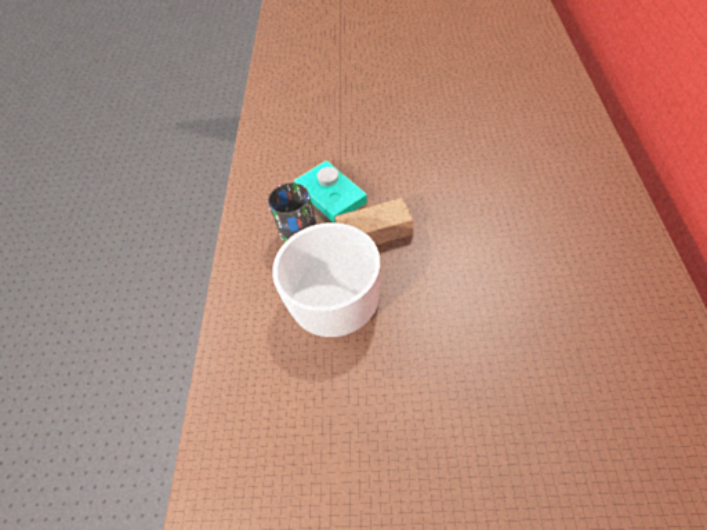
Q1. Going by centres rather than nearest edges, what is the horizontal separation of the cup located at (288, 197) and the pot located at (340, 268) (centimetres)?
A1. 13

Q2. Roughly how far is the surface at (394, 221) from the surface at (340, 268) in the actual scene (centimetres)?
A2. 10

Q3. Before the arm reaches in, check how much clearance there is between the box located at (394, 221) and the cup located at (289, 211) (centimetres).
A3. 3

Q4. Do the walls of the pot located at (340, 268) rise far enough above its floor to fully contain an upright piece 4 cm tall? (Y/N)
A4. Y

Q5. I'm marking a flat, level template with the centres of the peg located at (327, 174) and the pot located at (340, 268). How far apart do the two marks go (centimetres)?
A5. 21

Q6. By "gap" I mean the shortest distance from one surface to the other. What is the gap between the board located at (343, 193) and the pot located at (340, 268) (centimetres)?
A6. 7

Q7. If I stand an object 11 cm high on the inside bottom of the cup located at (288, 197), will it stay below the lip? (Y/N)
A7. N

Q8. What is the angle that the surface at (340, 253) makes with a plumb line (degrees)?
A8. 6

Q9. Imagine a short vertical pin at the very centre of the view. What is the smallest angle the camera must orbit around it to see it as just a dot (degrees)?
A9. 37

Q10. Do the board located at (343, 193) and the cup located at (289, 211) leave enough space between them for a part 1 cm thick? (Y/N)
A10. Y

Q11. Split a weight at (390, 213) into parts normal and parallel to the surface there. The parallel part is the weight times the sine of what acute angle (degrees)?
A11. 0

